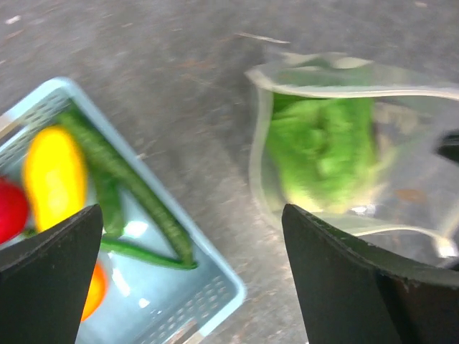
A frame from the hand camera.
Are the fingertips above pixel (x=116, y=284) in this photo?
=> Yes.
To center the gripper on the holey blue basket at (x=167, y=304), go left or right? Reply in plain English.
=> In the photo, the holey blue basket at (x=167, y=304) is found to the left of the gripper.
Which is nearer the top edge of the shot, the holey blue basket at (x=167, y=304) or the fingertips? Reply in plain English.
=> The fingertips are closer to the top edge than the holey blue basket at (x=167, y=304).
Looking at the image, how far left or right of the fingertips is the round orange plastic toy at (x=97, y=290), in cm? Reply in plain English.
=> Lining my fingers up with the round orange plastic toy at (x=97, y=290) takes a sideways move of 10.7 centimeters to the left.
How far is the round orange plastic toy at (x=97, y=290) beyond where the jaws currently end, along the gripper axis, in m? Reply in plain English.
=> Moving straight along its axis, the tool tip reaches the level of the round orange plastic toy at (x=97, y=290) after 0.036 meters.
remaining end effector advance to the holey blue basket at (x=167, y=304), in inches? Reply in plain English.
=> In the gripper's forward direction, the gap from the tips to the holey blue basket at (x=167, y=304) measures 1.6 inches.
